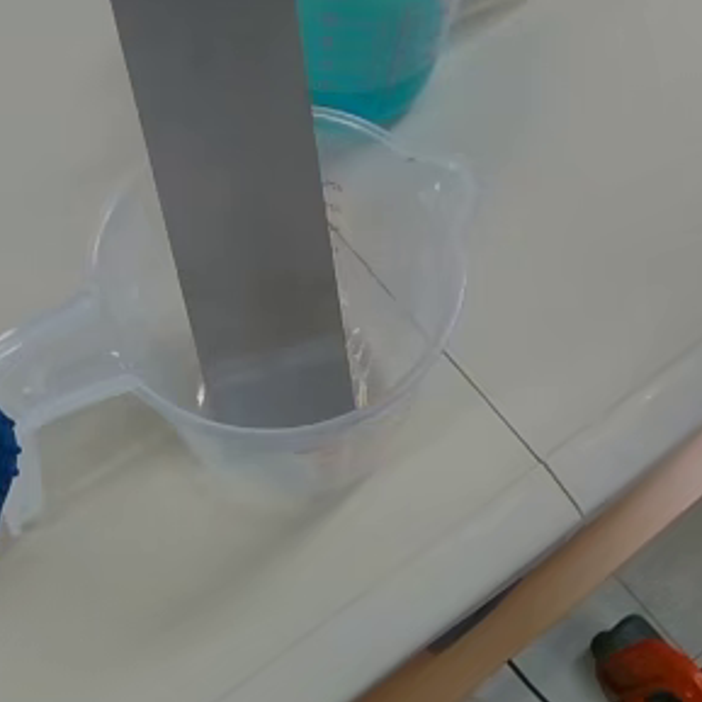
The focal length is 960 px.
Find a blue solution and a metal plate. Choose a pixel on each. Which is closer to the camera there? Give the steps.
Blue solution: at (372, 20), depth ≈ 31.8 cm
Metal plate: at (210, 27), depth ≈ 22.9 cm
Compare the depths: 22.9 < 31.8
Answer: metal plate
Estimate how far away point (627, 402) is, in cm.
32.1
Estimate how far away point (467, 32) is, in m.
0.38
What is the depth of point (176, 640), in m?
0.28
